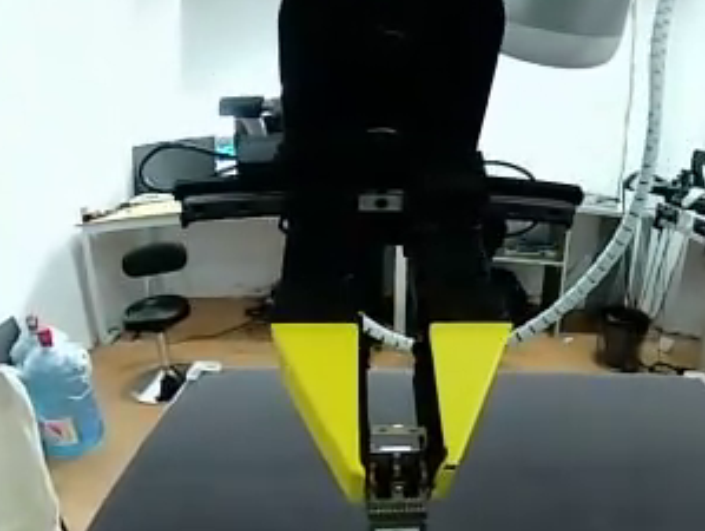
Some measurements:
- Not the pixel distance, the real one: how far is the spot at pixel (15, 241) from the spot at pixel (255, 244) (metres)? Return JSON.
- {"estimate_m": 1.44}
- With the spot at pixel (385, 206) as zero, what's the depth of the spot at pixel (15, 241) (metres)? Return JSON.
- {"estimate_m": 1.83}
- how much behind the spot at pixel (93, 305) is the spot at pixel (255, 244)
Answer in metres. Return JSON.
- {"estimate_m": 0.39}
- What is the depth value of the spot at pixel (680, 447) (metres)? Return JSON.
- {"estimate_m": 0.41}
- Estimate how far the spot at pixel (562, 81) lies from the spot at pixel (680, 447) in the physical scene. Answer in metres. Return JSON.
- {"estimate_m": 2.69}
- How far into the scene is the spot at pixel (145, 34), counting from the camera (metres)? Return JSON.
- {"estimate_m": 2.86}
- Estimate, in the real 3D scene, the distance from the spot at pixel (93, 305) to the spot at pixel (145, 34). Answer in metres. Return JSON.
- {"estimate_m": 1.78}
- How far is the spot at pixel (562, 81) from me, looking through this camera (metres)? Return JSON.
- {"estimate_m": 2.60}
